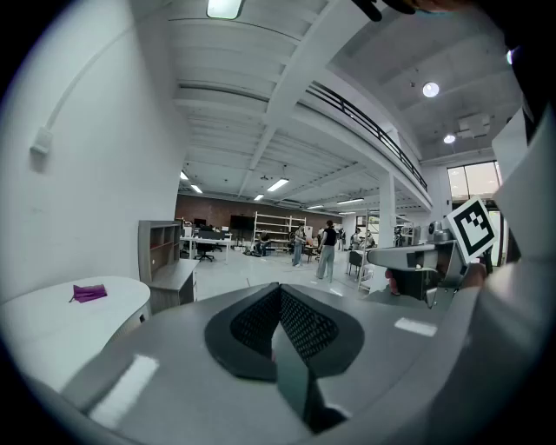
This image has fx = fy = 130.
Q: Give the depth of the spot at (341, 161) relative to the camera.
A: 2.617m.
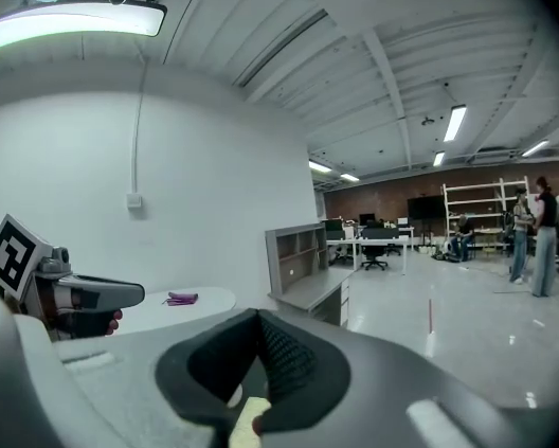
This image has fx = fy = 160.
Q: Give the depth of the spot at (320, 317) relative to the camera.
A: 1.646m.
